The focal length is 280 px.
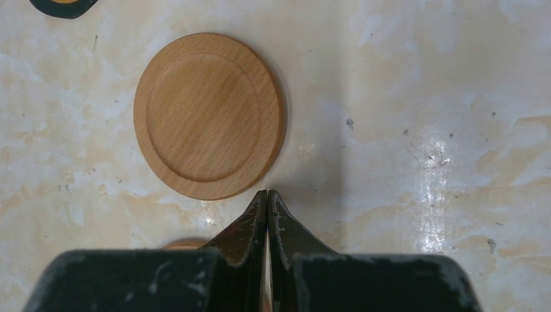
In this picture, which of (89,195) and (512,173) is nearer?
(512,173)

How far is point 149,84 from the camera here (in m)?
0.16

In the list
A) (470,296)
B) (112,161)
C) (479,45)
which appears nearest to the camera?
(470,296)

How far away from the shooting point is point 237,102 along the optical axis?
147mm

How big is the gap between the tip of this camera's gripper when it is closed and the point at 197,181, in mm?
42

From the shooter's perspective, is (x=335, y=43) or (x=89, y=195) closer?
(x=335, y=43)

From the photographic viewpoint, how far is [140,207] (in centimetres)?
17.7

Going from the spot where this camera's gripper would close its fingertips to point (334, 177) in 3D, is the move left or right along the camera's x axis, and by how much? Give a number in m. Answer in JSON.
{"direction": "right", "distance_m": 0.034}

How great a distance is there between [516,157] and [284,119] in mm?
105

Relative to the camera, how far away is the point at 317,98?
0.462 ft

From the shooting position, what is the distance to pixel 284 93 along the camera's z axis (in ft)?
0.47

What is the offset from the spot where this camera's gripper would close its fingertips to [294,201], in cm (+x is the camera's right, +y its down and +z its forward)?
(1.4, 0.3, 0.1)

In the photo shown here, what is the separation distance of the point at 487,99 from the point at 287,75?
0.09m

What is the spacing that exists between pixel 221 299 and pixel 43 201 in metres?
0.23

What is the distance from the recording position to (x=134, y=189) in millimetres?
177

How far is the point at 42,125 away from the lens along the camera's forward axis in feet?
0.64

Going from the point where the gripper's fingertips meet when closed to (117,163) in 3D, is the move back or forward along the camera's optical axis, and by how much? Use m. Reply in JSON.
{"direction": "forward", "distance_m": 0.030}

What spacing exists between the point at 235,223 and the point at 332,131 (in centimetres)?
7.0

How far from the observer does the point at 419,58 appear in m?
0.13

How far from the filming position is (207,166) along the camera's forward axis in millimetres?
156

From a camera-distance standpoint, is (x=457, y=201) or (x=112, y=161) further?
(x=112, y=161)

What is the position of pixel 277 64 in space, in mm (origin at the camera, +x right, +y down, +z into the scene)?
(1, -48, 144)

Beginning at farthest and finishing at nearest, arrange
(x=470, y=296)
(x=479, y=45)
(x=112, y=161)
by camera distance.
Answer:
(x=112, y=161)
(x=479, y=45)
(x=470, y=296)

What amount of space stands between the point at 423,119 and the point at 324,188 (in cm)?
5.7

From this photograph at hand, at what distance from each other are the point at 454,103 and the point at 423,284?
4.71 inches

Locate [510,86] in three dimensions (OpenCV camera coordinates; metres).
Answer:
(0.100, -0.030, 0.118)

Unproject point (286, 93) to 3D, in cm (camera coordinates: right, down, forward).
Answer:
(0.5, -3.3, 14.5)
